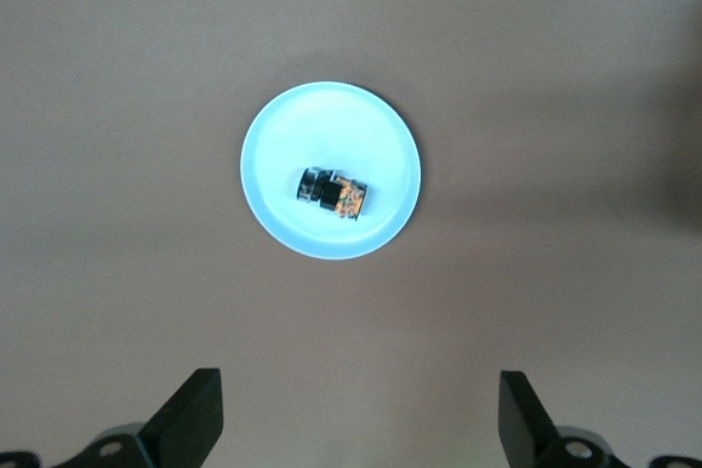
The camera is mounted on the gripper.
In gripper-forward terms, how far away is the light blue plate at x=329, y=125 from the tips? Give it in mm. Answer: 328
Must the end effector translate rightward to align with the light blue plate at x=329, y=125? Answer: no
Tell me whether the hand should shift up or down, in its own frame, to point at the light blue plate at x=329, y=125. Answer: up
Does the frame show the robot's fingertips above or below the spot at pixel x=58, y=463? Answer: above
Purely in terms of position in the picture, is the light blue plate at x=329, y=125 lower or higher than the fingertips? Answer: higher
